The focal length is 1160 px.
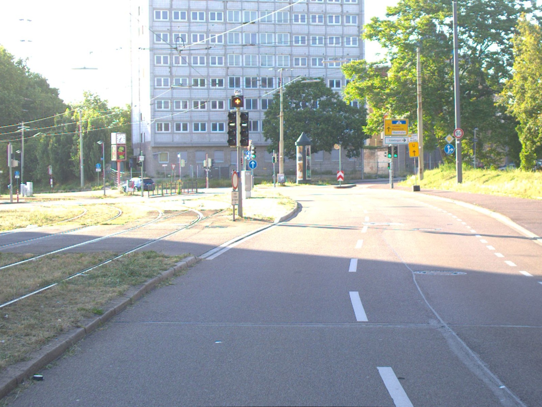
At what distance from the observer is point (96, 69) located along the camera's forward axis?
67.7 meters

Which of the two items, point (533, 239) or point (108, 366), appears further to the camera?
point (533, 239)

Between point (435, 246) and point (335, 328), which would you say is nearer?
point (335, 328)

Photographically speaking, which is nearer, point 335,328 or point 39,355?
point 39,355

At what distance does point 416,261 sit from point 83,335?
11592 mm

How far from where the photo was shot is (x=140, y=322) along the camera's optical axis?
1296 centimetres

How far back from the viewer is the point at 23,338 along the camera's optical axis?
34.6 feet

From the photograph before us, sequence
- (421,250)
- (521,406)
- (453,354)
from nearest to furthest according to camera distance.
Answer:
(521,406), (453,354), (421,250)

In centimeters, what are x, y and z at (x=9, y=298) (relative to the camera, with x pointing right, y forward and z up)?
(-318, 1416, -115)

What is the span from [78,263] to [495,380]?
12198mm

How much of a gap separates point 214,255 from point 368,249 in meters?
4.05

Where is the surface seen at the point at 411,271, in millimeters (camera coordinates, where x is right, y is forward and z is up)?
(2333, 19332, -1132)

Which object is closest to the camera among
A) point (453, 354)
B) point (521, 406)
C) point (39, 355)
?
point (521, 406)

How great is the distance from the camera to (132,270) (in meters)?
18.3

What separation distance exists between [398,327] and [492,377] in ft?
10.4

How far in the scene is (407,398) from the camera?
856 centimetres

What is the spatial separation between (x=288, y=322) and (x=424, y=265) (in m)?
8.44

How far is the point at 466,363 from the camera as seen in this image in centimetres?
1027

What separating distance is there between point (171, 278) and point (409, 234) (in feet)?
47.7

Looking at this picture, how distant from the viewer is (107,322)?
12.2 meters

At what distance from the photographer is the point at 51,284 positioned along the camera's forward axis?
16.1 metres

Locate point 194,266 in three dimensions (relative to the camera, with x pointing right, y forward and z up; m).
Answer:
(-1.26, 19.25, -1.03)

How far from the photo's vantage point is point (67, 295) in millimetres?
14415
